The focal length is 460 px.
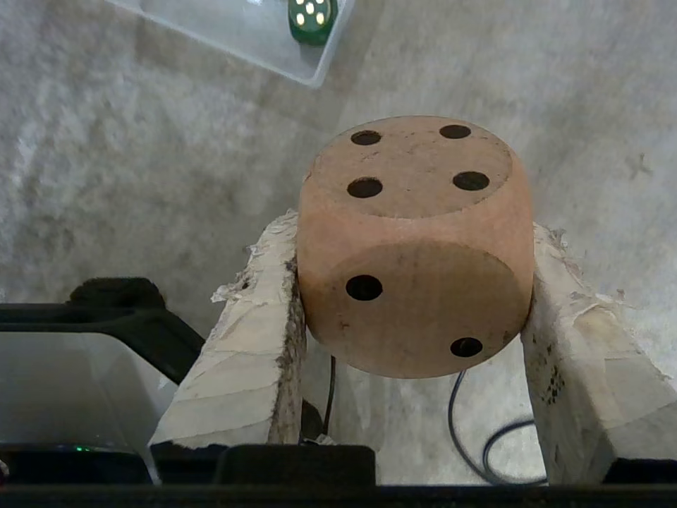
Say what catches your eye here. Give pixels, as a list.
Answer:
- green die (312, 17)
- clear box (236, 29)
- tan die (415, 240)

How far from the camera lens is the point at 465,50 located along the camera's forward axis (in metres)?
0.528

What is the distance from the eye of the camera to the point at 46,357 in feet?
1.171

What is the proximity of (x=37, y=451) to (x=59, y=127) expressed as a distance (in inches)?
16.23

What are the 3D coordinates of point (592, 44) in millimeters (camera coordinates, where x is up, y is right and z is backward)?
(246, 298, -508)

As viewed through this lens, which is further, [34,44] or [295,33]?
[34,44]

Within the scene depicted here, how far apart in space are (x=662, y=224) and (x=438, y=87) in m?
0.319

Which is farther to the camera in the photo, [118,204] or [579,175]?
[118,204]

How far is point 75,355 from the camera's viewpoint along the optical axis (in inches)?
13.96

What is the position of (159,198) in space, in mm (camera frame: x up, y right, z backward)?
(71, -230, -600)

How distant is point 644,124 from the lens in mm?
510

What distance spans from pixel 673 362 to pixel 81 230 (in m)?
0.787

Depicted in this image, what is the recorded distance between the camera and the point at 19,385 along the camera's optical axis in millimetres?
363

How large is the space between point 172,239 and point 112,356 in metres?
0.273

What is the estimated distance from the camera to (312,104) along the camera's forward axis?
56.0cm

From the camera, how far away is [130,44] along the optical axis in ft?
1.902

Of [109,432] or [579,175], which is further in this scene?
[579,175]

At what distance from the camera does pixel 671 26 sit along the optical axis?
495 millimetres
